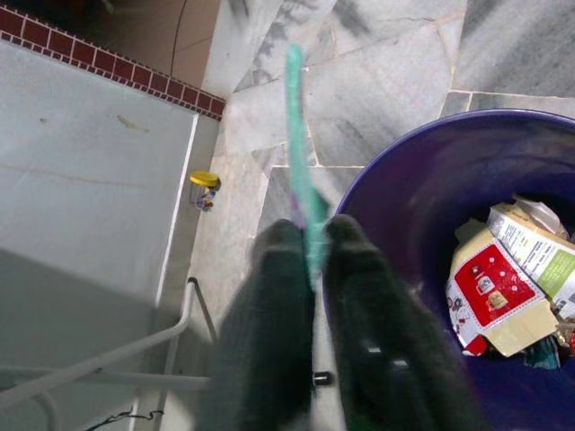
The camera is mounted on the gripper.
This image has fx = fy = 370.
**Along the viewing direction, how far away is the point at (486, 175)?**
41.7 cm

**The point at (66, 75): more than 130 cm from the lens or not?**
No

**I'm wondering how far the point at (517, 31) is from the point at (64, 229).**
109.1 cm

